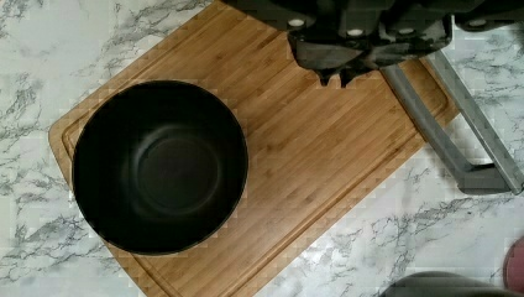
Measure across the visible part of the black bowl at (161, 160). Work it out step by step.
Physical span ≈ 16.7 cm
Edges: (160, 82), (160, 254)
Span in pixels = 254 - 82 = 172 px
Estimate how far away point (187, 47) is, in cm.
46.4
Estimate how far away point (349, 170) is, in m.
0.43
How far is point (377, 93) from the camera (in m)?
0.44
